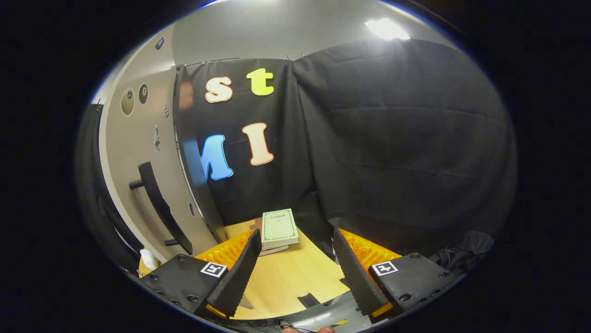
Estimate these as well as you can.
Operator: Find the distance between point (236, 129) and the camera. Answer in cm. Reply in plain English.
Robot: I'd say 86.3 cm.
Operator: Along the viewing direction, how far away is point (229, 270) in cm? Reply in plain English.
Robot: Its depth is about 7.1 cm.
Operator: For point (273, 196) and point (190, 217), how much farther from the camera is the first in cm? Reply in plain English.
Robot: 75.2 cm.
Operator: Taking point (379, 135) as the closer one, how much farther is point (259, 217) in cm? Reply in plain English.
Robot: Something like 33.1 cm.
